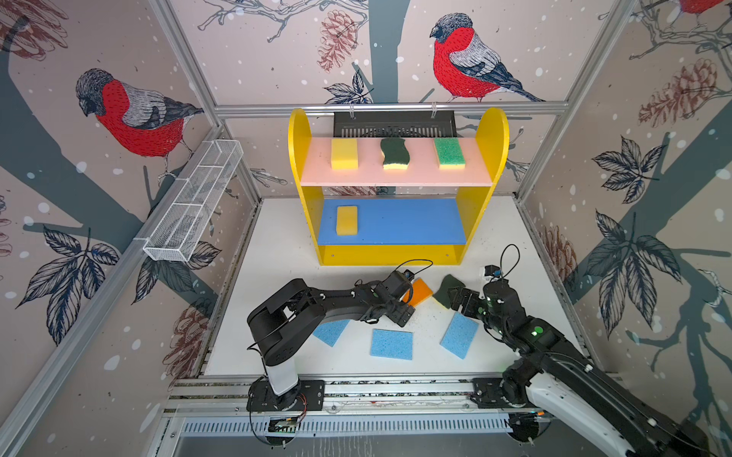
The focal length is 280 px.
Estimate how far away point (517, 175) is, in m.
1.203
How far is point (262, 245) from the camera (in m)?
1.076
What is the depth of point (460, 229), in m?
0.938
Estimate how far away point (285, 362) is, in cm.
49.3
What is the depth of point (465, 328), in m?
0.851
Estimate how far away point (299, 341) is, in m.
0.468
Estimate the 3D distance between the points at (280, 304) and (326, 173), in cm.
37.6
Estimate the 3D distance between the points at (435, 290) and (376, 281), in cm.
29.9
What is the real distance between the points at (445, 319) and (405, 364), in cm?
19.0
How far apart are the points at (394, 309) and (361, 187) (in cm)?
61.7
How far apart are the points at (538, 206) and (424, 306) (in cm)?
65.8
